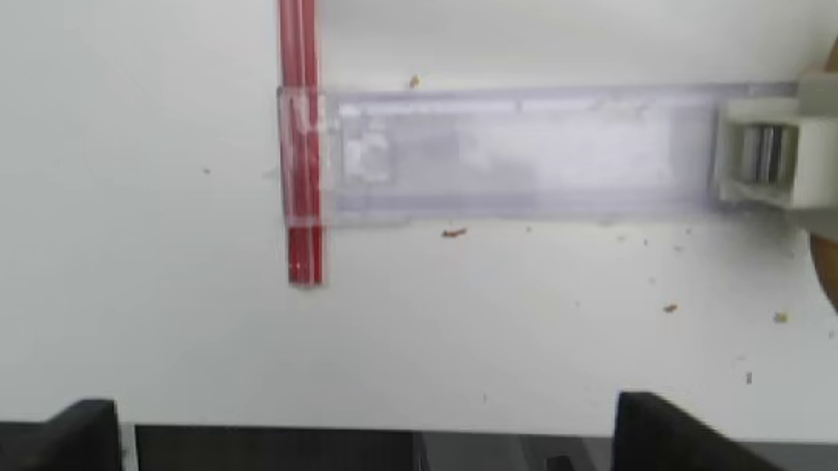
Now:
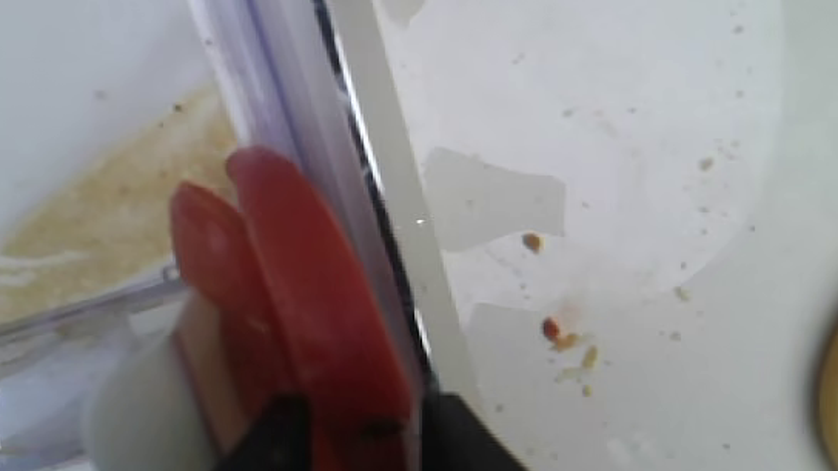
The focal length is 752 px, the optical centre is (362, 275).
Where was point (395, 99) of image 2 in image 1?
out of view
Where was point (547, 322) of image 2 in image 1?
out of view
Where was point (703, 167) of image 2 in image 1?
out of view
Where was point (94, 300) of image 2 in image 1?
out of view
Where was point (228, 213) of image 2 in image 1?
out of view
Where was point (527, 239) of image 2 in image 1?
out of view
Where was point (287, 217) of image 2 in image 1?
out of view
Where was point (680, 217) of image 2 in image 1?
out of view
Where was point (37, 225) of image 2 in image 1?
out of view
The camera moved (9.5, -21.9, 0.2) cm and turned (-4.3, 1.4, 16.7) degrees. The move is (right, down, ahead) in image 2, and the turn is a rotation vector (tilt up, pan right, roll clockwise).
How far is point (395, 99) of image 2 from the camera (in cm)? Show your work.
Same point in image 1: out of view, so can't triangulate
Estimated depth: about 14.8 cm
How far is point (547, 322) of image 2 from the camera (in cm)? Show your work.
Same point in image 1: out of view, so can't triangulate
Estimated depth: about 16.4 cm
